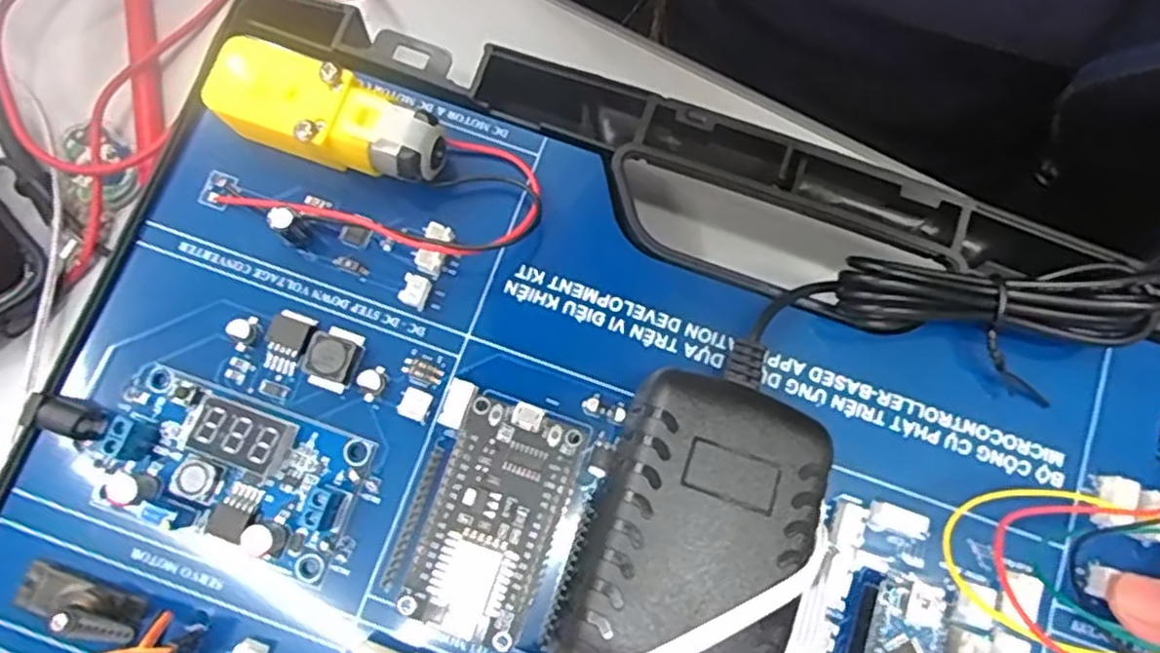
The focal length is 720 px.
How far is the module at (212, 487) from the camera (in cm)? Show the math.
Edges: (81, 450), (351, 547)
True size ~ 7.6 cm
Apparent size = sqrt((351 - 81)**2 + (547 - 450)**2) = 287 px
Depth = focal length * true size / apparent size = 720 * 7.6 / 287 = 19.1 cm
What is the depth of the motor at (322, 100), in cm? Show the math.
Edges: (207, 73), (444, 154)
True size ~ 7.1 cm
Apparent size = sqrt((444 - 207)**2 + (154 - 73)**2) = 250 px
Depth = focal length * true size / apparent size = 720 * 7.1 / 250 = 20.4 cm
